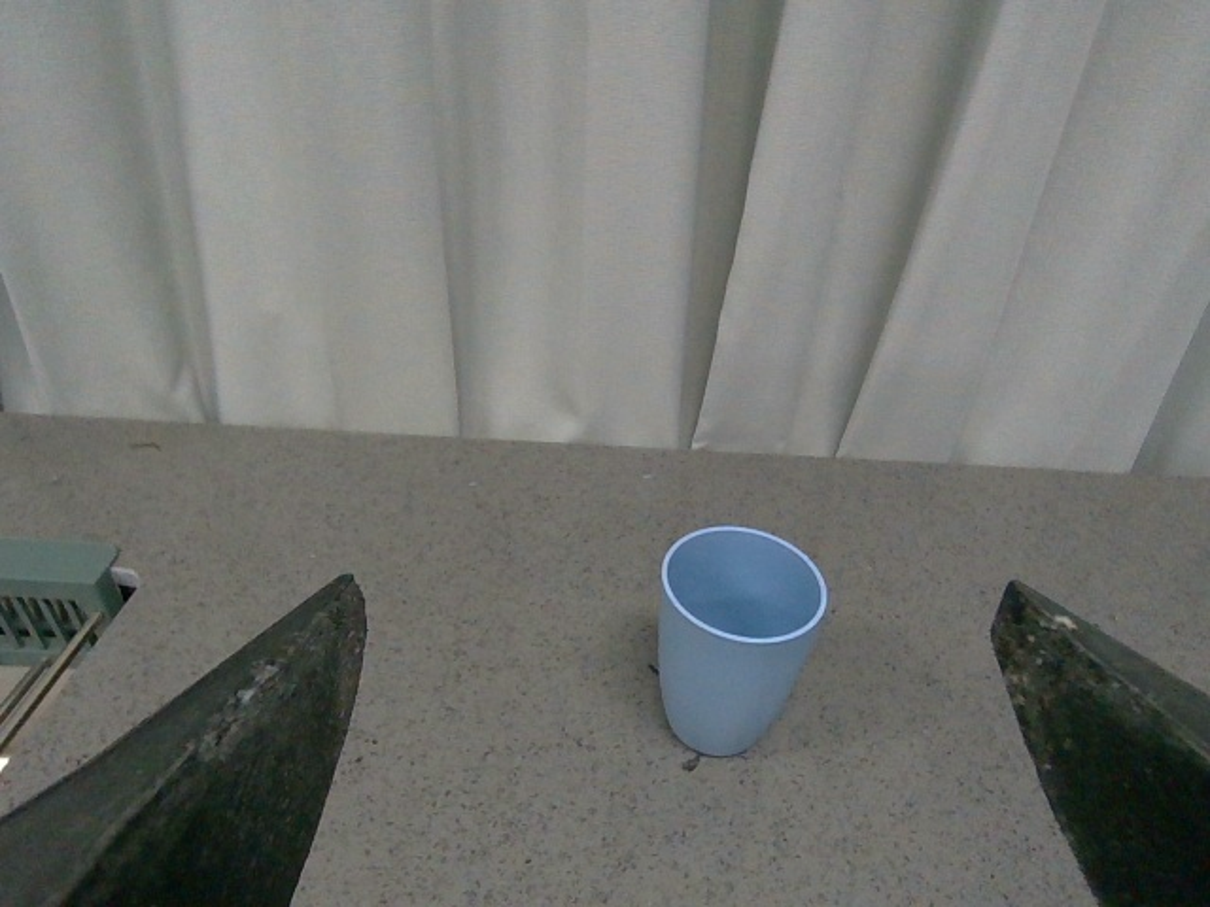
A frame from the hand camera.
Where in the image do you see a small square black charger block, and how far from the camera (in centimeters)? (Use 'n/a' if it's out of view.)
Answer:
n/a
